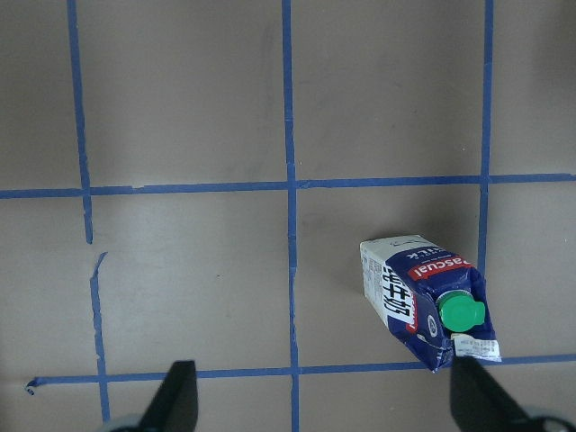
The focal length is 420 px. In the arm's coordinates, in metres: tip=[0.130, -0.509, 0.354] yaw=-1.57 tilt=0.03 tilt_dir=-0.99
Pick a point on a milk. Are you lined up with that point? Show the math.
Milk: pixel (423, 302)
Going straight down, the gripper lands at: (293, 241)
Error right in the image ≈ 0.103 m
Error up in the image ≈ -0.029 m
Image right, in the arm's axes = (cos(yaw), sin(yaw)) = (cos(-1.57), sin(-1.57)) = (0.001, -1.000)
Image up, in the arm's axes = (-sin(yaw), cos(yaw)) = (1.000, 0.001)
Move = error right * image right + error up * image up = 0.103 * (0.001, -1.000) + (-0.029) * (1.000, 0.001) = (-0.029, -0.103) m
Goal = tip + move = (0.130, -0.509) + (-0.029, -0.103) = (0.101, -0.612) m
Length of the move = sqrt((-0.029)^2 + (-0.103)^2) = 0.107 m
Lined up (within 0.02 m)? 0.107 >= 0.02, so no
